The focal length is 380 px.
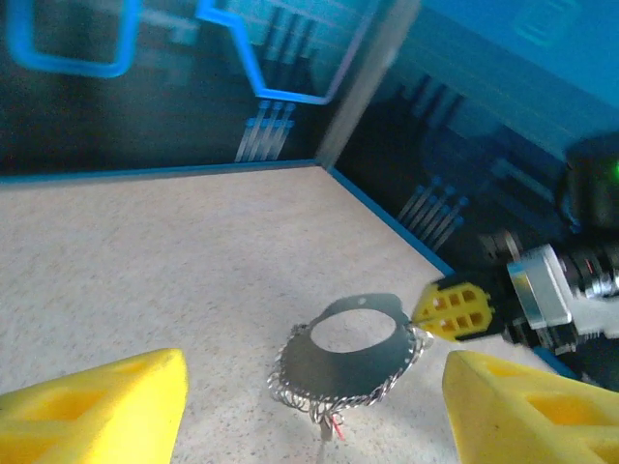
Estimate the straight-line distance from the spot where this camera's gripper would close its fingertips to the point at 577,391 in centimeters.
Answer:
5.4

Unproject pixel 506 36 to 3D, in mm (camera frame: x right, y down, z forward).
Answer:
(369, -366, 698)

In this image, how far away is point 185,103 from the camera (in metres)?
0.61

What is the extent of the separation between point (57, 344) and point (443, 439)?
0.44m

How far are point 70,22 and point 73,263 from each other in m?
0.28

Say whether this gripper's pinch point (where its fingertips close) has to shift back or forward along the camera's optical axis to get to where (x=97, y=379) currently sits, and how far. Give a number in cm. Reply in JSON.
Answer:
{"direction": "back", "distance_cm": 1.8}

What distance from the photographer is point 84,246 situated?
0.45 metres

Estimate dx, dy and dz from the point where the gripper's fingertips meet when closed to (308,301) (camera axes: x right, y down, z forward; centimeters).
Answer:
(-0.3, 6.7, 45.4)

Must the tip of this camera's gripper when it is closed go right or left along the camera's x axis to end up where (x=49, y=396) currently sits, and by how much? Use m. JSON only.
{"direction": "left", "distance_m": 0.049}

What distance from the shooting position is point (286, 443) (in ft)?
1.23

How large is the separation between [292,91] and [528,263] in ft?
2.07

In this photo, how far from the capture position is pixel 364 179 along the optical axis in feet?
3.11

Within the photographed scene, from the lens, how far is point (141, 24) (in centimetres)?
48.8

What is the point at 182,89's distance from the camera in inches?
23.33

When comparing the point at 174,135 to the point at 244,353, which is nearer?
the point at 244,353

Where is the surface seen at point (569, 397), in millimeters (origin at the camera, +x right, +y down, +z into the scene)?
(48, 31, 69)

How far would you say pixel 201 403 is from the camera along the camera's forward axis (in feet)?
1.21

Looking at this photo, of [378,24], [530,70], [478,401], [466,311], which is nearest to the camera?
[478,401]

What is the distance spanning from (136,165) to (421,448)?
587mm

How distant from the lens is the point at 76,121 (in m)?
0.51

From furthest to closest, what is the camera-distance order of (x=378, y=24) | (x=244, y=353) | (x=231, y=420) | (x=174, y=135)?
(x=378, y=24), (x=174, y=135), (x=244, y=353), (x=231, y=420)

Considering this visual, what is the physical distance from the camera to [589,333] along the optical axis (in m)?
0.23

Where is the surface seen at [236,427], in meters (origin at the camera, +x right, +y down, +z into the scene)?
(-0.071, 0.191, 0.364)

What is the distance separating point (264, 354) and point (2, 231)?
0.33 metres

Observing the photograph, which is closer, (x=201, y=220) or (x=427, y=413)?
(x=427, y=413)

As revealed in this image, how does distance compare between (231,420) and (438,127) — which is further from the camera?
(438,127)

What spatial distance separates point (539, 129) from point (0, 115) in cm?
83.7
